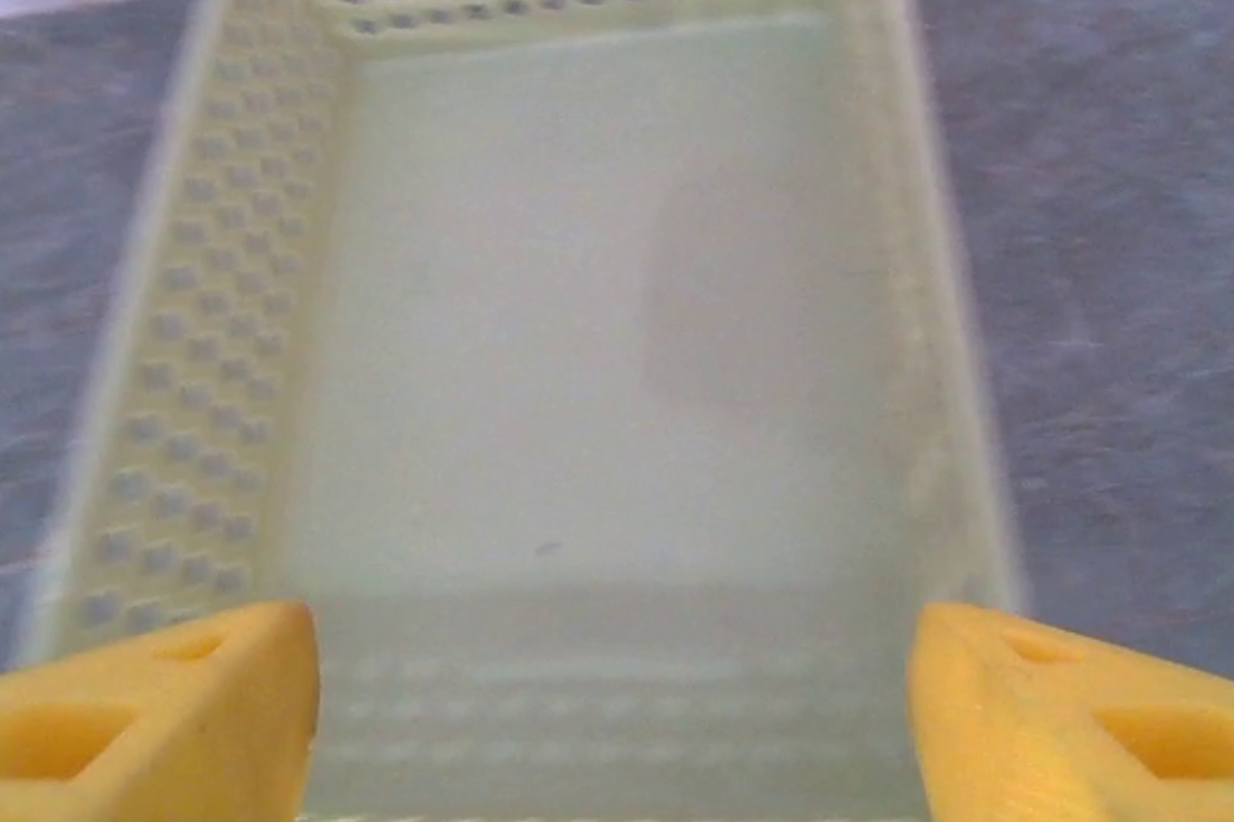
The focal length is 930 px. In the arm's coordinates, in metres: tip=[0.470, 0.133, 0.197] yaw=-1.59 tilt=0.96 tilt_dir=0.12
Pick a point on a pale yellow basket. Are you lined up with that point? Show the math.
Pale yellow basket: pixel (223, 330)
Where the gripper would land if lowered straight down: (743, 738)
Offset right in the image ≈ -0.143 m
Offset up in the image ≈ 0.108 m
Image right, in the arm's axes = (cos(yaw), sin(yaw)) = (cos(-1.59), sin(-1.59)) = (-0.019, -1.000)
Image up, in the arm's axes = (-sin(yaw), cos(yaw)) = (1.000, -0.019)
Move = offset right × image right + offset up × image up = -0.143 × (-0.019, -1.000) + 0.108 × (1.000, -0.019) = (0.111, 0.141) m
New position = tip + move = (0.470, 0.133) + (0.111, 0.141) = (0.581, 0.274) m
Length of the move = √(0.111² + 0.141²) = 0.179 m
Lined up (within 0.02 m)? 0.179 ≥ 0.02, so no
